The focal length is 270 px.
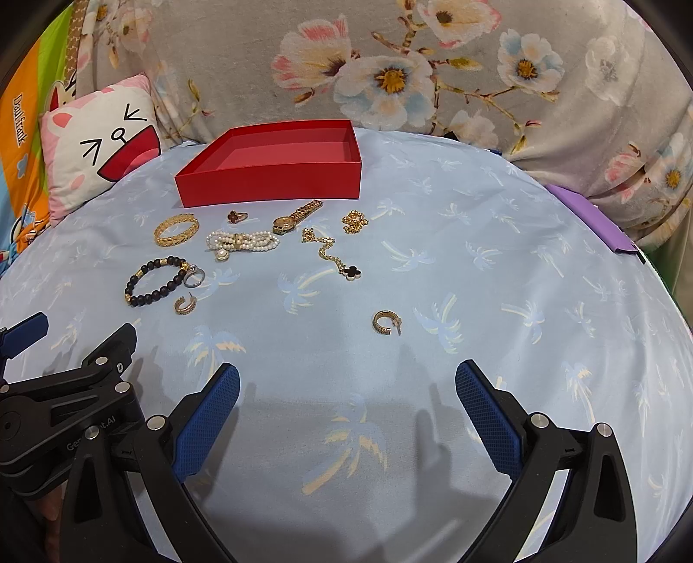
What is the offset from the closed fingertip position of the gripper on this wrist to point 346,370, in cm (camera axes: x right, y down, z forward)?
(-0.2, 0.9, 2.2)

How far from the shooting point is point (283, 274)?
210mm

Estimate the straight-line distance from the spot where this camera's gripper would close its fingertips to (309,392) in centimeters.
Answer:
3.1

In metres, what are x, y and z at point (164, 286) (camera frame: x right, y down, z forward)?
(-0.152, -0.005, 0.185)

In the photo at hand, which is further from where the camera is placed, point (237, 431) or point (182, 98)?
point (182, 98)

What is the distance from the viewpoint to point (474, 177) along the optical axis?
1.307 feet

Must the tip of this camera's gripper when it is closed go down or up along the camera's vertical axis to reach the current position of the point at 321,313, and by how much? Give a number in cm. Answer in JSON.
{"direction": "up", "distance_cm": 2.1}

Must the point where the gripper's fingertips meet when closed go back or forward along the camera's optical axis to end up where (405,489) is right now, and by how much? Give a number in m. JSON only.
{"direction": "back", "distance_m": 0.027}

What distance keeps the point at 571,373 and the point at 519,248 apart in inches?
6.50

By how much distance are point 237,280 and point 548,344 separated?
9.94 inches

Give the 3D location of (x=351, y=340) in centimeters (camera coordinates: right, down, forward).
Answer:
(0.2, 3.1, 16.7)

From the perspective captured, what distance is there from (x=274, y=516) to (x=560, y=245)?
40.8 cm

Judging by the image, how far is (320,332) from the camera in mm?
170

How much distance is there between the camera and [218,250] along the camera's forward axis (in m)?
0.218

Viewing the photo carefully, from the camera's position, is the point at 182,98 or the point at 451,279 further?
the point at 182,98

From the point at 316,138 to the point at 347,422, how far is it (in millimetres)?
496

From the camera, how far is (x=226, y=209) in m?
0.292

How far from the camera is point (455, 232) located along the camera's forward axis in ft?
0.892

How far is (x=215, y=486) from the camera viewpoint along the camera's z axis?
3.74 inches

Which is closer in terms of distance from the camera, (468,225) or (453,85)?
(468,225)

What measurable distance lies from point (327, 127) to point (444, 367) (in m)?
0.472

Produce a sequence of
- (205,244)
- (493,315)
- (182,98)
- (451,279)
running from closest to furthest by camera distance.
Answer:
(493,315), (451,279), (205,244), (182,98)

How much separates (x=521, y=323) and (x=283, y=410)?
183 mm

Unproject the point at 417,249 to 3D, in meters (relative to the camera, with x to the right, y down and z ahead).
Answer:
(0.065, -0.040, 0.244)

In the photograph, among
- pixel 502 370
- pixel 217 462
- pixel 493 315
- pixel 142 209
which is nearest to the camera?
pixel 217 462

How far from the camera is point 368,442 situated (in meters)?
0.120

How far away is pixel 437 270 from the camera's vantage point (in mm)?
222
